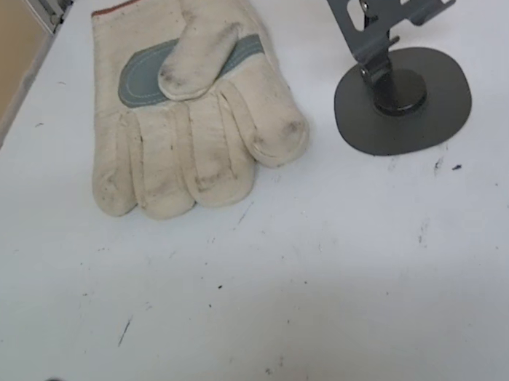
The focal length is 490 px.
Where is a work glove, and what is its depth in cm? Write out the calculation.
Location: (187, 103)
Endpoints: (94, 137), (274, 53)
Apparent size = √((274 − 94)² + (137 − 53)²) = 199 px
Real size ≈ 13.2 cm
Depth = focal length × real size / apparent size = 490 × 13.2 / 199 = 32.5 cm
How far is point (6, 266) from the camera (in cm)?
29.5
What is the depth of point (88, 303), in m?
0.265
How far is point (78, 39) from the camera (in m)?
0.435
